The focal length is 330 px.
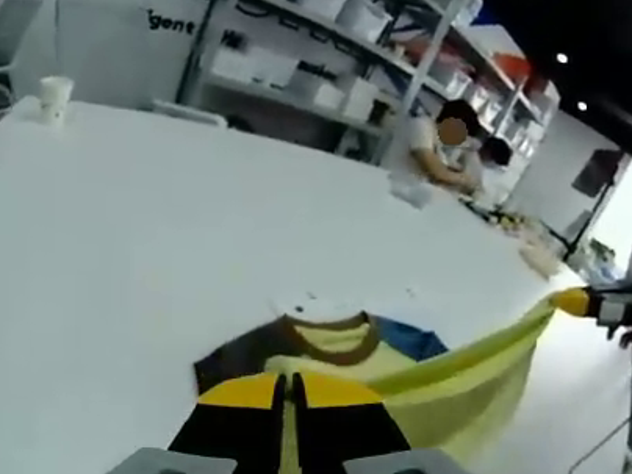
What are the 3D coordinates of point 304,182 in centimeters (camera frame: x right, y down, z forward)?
(-2.5, -12.0, 72.3)

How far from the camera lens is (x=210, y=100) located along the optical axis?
2191mm

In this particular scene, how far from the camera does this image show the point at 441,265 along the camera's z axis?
0.686 meters

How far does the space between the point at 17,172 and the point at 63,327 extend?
0.280 meters

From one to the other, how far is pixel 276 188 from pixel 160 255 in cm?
32.3

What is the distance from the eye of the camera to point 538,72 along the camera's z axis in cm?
377.3

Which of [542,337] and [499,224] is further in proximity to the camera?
[499,224]

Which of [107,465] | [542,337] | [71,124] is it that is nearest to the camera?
[107,465]

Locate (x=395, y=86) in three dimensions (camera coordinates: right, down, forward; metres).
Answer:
(0.783, -1.434, 2.914)

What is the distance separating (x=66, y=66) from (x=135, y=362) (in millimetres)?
752

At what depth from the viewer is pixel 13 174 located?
311 millimetres

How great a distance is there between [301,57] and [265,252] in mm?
2423

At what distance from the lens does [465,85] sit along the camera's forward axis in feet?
8.700

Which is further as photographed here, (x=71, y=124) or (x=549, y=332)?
(x=549, y=332)

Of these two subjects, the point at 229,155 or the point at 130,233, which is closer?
the point at 130,233

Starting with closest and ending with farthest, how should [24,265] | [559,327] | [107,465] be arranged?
[107,465] < [24,265] < [559,327]

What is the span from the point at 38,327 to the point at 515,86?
3984mm

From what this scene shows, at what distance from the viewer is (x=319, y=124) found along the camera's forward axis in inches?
109.75

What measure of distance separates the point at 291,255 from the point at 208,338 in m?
0.202

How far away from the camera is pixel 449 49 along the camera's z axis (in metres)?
2.982

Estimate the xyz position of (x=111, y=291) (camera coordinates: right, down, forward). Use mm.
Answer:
(-198, 56, 278)

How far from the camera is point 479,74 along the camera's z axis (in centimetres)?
331.5

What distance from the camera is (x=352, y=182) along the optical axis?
0.882 metres
